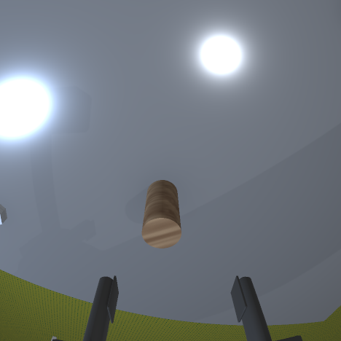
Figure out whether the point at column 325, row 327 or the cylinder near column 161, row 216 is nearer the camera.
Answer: The cylinder near column 161, row 216.
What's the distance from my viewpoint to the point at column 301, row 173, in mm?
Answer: 225 millimetres.
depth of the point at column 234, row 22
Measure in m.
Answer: 0.167 metres.
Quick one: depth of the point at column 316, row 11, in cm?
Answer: 15.8 centimetres.
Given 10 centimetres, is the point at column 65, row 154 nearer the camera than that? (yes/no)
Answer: No.
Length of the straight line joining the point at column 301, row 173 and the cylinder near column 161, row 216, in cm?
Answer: 15.9 centimetres.
